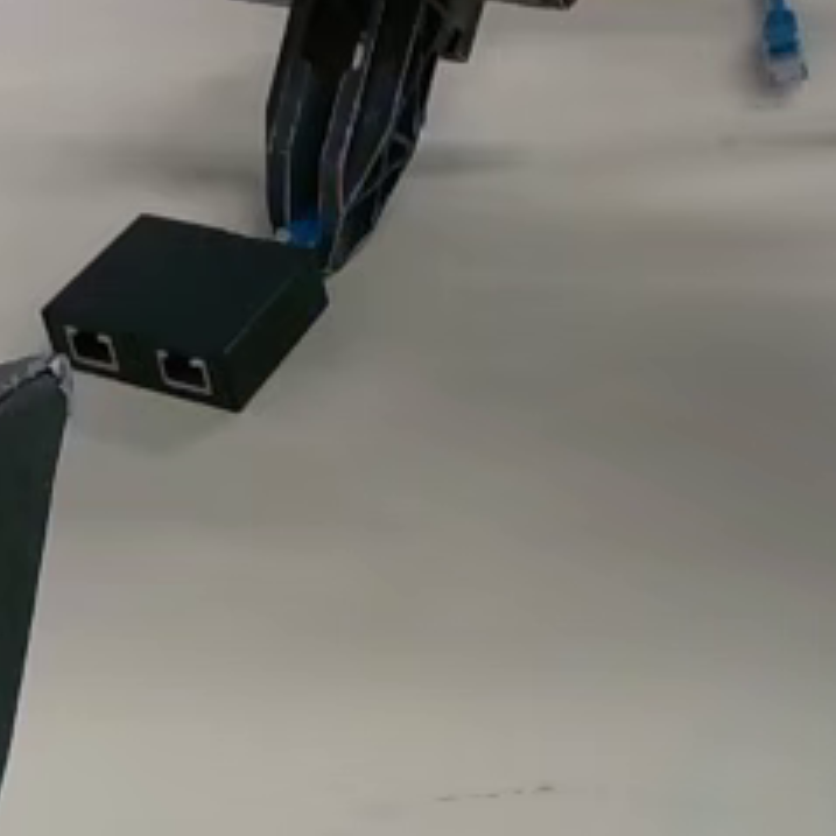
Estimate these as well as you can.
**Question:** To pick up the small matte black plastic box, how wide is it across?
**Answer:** 0.058 m.

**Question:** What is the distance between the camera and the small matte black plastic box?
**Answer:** 0.321 m.

